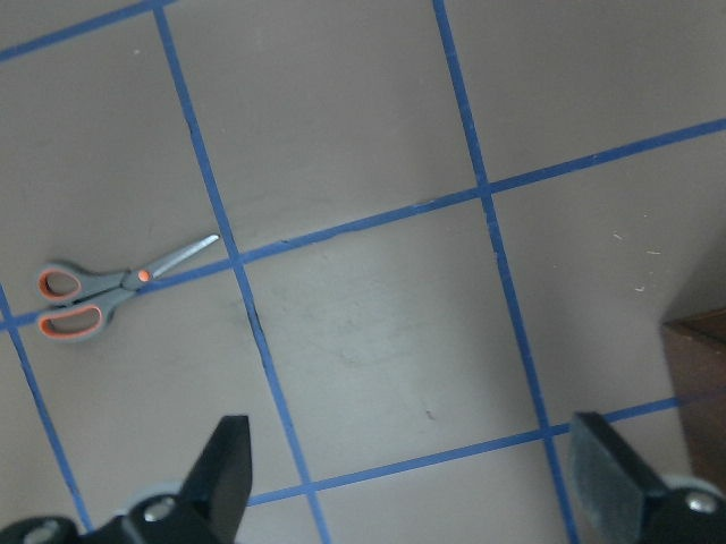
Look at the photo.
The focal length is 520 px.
**Question:** Estimate depth: the point at (x=244, y=277).
**Answer:** Estimated at 0.50 metres.

**Question:** Estimate depth: the point at (x=636, y=134).
**Answer:** Estimated at 0.46 metres.

**Question:** Estimate depth: the point at (x=356, y=33).
**Answer:** Estimated at 0.47 metres.

**Question:** Estimate depth: the point at (x=94, y=202).
**Answer:** Estimated at 0.51 metres.

**Question:** Estimate depth: the point at (x=521, y=493).
**Answer:** Estimated at 0.51 metres.

**Question:** Estimate depth: the point at (x=146, y=470).
**Answer:** Estimated at 0.53 metres.

